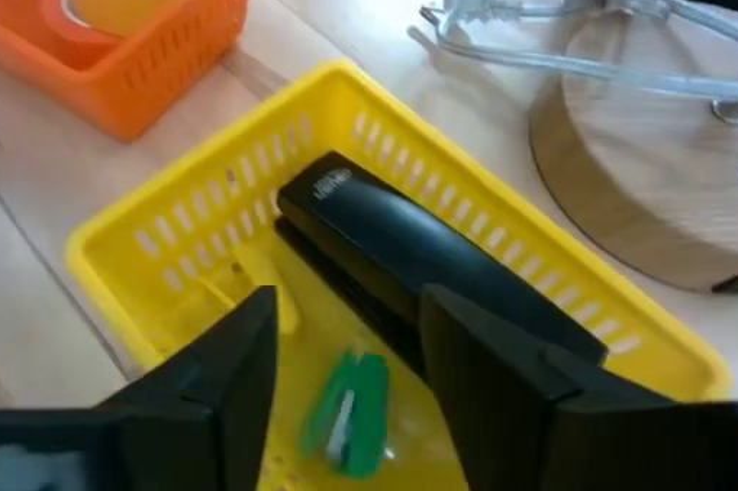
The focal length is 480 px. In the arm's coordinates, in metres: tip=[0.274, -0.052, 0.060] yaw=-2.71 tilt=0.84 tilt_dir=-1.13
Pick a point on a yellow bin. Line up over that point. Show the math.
Yellow bin: at (144, 241)
Spot straight below the gripper: (346, 368)
Gap right in the image ~ -0.063 m
Gap up in the image ~ 0.031 m
Image right, in the arm's axes = (cos(yaw), sin(yaw)) = (cos(-2.71), sin(-2.71)) = (-0.908, -0.418)
Image up, in the arm's axes = (-sin(yaw), cos(yaw)) = (0.418, -0.908)
Move = gap right * image right + gap up * image up = -0.063 * (-0.908, -0.418) + 0.031 * (0.418, -0.908) = (0.070, -0.002) m
Goal = tip + move = (0.274, -0.052) + (0.070, -0.002) = (0.344, -0.054) m
Distance to move = sqrt(0.070**2 + (-0.002)**2) = 0.070 m
Lined up before moving (within 0.02 m)? 0.070 >= 0.02, so no
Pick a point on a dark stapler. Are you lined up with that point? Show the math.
Dark stapler: at (412, 255)
Spot straight below the gripper: (346, 368)
Gap right in the image ~ 0.021 m
Gap up in the image ~ 0.028 m
Image right, in the arm's axes = (cos(yaw), sin(yaw)) = (cos(-2.71), sin(-2.71)) = (-0.908, -0.418)
Image up, in the arm's axes = (-sin(yaw), cos(yaw)) = (0.418, -0.908)
Move = gap right * image right + gap up * image up = 0.021 * (-0.908, -0.418) + 0.028 * (0.418, -0.908) = (-0.007, -0.034) m
Goal = tip + move = (0.274, -0.052) + (-0.007, -0.034) = (0.267, -0.086) m
Distance to move = sqrt((-0.007)**2 + (-0.034)**2) = 0.035 m
Lined up (within 0.02 m)? 0.035 >= 0.02, so no
